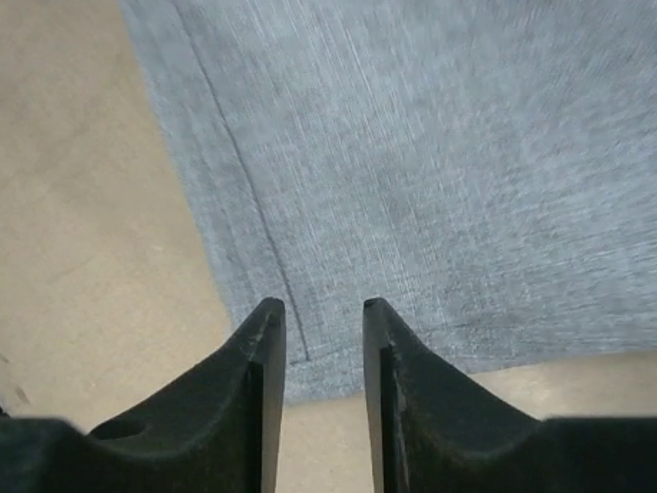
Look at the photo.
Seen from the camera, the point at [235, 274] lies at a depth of 223 millimeters.
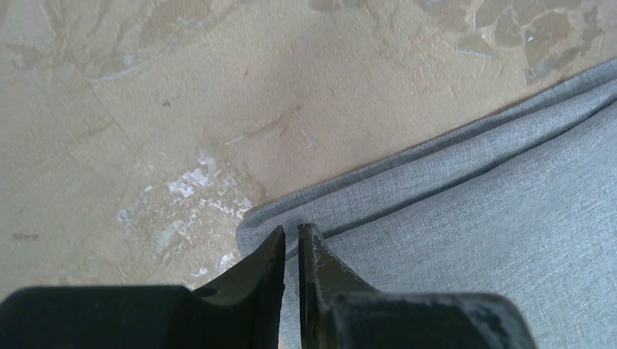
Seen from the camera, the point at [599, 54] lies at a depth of 170 millimeters.
